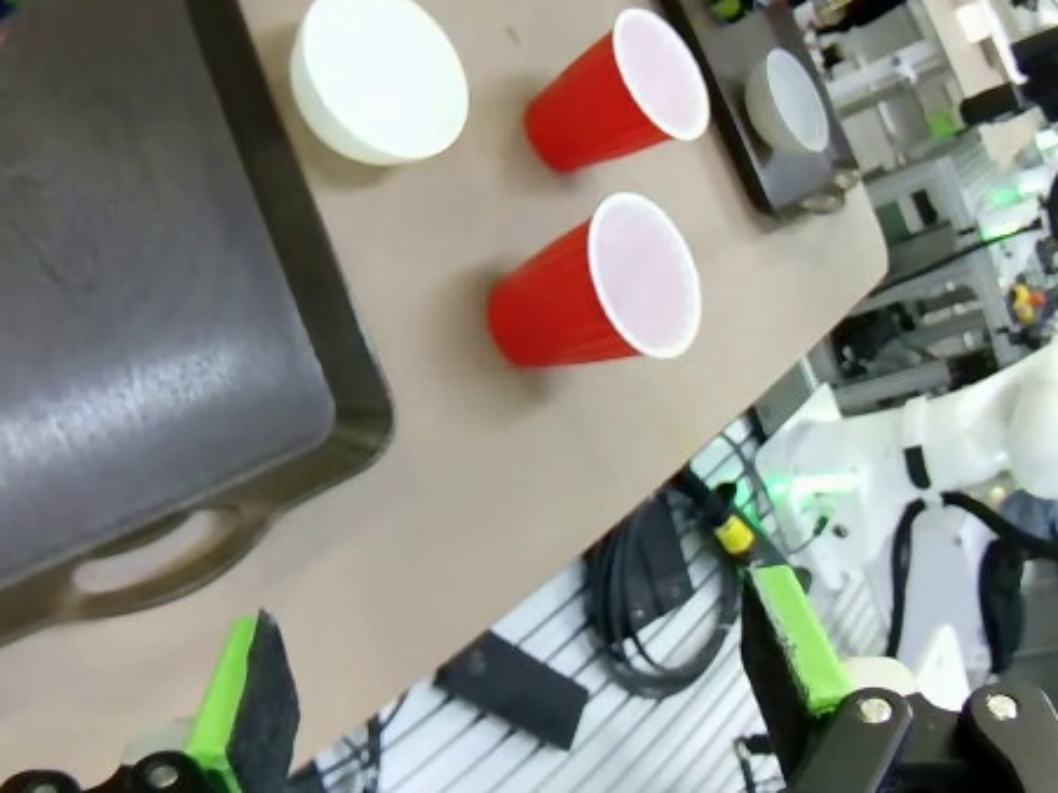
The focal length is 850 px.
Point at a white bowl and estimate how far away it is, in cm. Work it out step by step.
Position in the image: (376, 71)
Edges: (307, 9), (444, 147)
Size in pixels = √((444 − 307)² + (147 − 9)²) = 194 px
Physical size ≈ 11.9 cm
Depth = focal length × physical size ÷ size in pixels = 850 × 11.9 ÷ 194 = 52.1 cm
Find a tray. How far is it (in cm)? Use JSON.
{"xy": [55, 324], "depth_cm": 37.7}
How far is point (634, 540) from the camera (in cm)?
78.6
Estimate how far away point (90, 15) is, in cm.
42.8
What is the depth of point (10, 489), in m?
0.340
